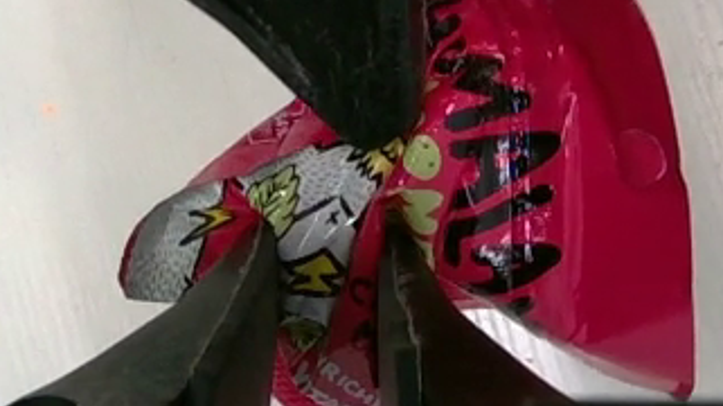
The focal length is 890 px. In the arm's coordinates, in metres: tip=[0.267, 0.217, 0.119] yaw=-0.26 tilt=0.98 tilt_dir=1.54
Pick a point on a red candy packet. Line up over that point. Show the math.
Red candy packet: at (534, 183)
Spot straight below the gripper: (330, 251)
Offset right in the image ≈ 0.036 m
Offset up in the image ≈ 0.012 m
Image right, in the arm's axes = (cos(yaw), sin(yaw)) = (cos(-0.26), sin(-0.26)) = (0.966, -0.257)
Image up, in the arm's axes = (-sin(yaw), cos(yaw)) = (0.257, 0.966)
Move = offset right × image right + offset up × image up = 0.036 × (0.966, -0.257) + 0.012 × (0.257, 0.966) = (0.038, 0.002) m
Target = tip + move = (0.267, 0.217) + (0.038, 0.002) = (0.305, 0.219) m
Distance to move = √(0.038² + 0.002²) = 0.038 m
Already lined up (within 0.02 m)? 0.038 ≥ 0.02, so no
